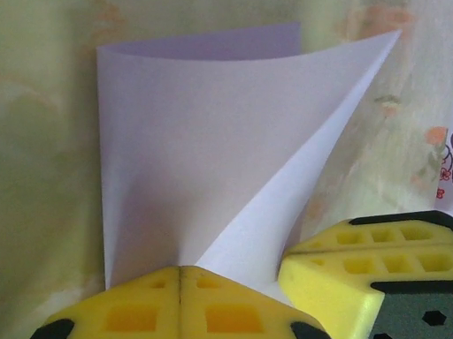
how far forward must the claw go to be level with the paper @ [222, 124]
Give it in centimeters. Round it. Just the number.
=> 2
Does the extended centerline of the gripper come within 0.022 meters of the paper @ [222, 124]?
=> No.
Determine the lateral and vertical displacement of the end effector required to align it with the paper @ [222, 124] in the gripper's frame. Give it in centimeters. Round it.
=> 1 right and 3 up
